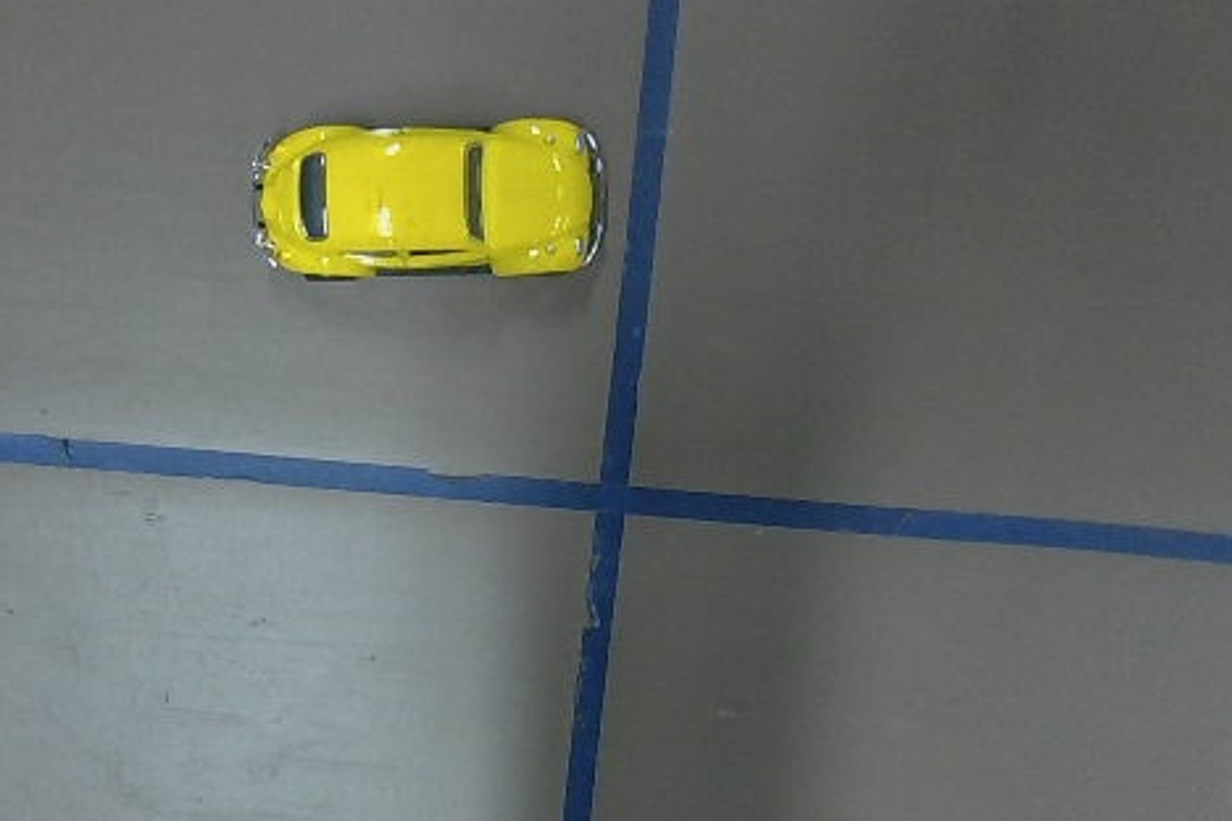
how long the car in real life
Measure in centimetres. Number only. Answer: 11.2
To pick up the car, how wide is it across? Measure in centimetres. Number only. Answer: 4.5
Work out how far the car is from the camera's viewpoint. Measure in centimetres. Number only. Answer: 37.4
